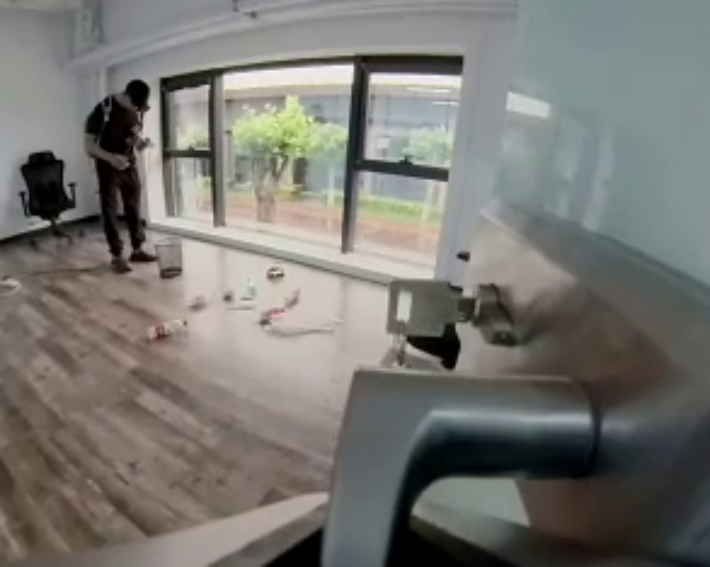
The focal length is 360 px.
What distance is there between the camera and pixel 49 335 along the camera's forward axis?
6.301 feet

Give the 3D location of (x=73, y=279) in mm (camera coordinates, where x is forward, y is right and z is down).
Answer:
(2721, -2431, -71)

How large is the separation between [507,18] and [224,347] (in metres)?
2.766

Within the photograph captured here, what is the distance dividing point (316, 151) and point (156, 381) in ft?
8.394

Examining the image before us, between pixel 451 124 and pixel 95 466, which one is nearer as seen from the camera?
pixel 95 466

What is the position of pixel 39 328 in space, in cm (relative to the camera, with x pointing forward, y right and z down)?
(197.7, -209.5, 25.9)

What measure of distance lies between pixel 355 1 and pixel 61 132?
4160 millimetres

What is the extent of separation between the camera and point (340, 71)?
118.69 inches

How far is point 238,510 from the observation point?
1054mm

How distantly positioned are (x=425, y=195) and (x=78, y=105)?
15.253ft

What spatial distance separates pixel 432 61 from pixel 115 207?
2.914 meters

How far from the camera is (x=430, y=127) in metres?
2.819

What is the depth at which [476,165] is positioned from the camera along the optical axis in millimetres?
2510

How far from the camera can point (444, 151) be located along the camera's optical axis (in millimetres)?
2829

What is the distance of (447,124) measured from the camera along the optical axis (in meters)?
2.741

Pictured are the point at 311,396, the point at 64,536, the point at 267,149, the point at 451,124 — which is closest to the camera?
the point at 64,536

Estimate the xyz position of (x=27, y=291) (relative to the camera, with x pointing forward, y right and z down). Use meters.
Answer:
(2.444, -2.712, 0.018)

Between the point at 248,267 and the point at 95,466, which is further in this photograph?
the point at 248,267

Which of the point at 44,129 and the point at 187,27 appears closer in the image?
the point at 187,27

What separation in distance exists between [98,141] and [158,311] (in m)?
1.602

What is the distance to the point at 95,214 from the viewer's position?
454.9 centimetres

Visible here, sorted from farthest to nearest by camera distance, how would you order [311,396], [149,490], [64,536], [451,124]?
[451,124] → [311,396] → [149,490] → [64,536]

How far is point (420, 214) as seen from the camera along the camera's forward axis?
312.1 centimetres
